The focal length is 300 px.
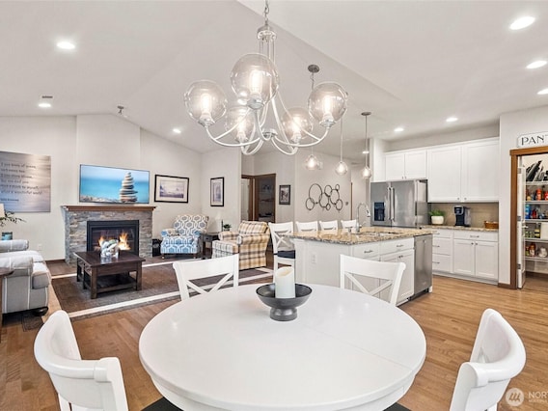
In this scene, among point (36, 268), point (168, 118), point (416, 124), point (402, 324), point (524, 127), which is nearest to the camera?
point (402, 324)

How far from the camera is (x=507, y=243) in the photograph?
4378 millimetres

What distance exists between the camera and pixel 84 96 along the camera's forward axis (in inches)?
206

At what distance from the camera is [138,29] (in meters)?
3.28

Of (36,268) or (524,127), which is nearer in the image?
(36,268)

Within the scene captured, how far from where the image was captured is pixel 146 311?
349cm

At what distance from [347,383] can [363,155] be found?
27.6 feet

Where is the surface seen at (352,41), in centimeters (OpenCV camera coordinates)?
(68, -142, 259)

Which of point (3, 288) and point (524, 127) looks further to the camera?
point (524, 127)

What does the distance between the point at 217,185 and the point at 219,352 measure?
7.22m

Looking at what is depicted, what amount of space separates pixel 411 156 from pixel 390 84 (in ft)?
8.55

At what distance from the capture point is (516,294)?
4017 millimetres

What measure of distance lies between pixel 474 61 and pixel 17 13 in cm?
417

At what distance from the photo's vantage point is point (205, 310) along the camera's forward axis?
53.0 inches

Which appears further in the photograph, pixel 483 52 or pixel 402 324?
pixel 483 52

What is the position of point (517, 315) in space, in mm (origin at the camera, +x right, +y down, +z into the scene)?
(2676, 1213, 3220)

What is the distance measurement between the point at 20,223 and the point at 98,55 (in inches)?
160

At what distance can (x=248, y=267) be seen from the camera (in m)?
5.75

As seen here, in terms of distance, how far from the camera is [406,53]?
2756 millimetres

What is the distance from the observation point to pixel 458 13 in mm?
2167

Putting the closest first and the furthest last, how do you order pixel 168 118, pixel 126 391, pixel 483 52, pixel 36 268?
pixel 126 391
pixel 483 52
pixel 36 268
pixel 168 118

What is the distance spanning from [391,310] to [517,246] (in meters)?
4.29

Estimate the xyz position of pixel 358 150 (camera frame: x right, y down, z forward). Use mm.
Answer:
(2220, -1430, 7852)
